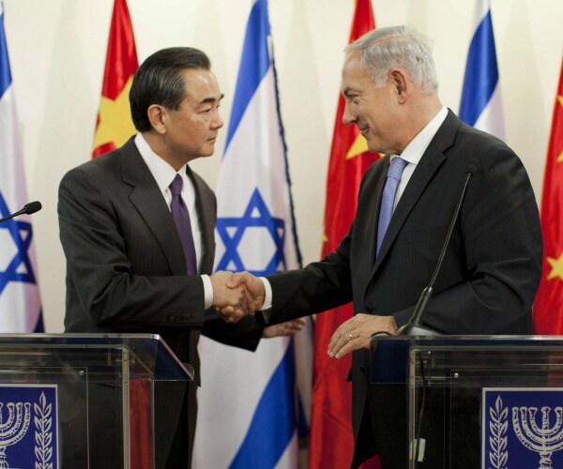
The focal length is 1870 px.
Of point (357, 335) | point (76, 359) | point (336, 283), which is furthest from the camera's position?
point (336, 283)

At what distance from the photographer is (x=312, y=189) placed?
8.82 meters

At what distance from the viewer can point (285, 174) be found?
8192 mm

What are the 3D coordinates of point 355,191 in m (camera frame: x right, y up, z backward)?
(0.32, 0.19, -8.16)

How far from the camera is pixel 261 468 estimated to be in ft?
26.0

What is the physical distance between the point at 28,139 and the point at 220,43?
3.34 feet

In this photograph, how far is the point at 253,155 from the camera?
26.7 feet

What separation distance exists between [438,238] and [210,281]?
0.97m

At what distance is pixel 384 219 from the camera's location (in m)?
6.02

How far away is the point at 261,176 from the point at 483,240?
8.79 feet

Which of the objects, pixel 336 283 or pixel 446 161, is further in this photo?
pixel 336 283

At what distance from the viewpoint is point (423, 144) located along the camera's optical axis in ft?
19.8

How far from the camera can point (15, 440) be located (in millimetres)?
3966

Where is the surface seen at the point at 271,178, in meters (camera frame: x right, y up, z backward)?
(-0.04, 0.24, -8.12)

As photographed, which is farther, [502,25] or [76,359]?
[502,25]

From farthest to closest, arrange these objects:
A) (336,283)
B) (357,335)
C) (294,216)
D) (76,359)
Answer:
(294,216), (336,283), (357,335), (76,359)

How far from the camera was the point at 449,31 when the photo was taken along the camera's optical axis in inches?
347

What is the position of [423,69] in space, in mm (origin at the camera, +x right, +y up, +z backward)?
(462, 535, -6064)

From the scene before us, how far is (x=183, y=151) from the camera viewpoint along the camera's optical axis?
663cm

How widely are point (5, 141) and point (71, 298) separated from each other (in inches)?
75.1

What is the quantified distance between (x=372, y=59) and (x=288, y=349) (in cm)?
226

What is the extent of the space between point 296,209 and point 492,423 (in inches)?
192
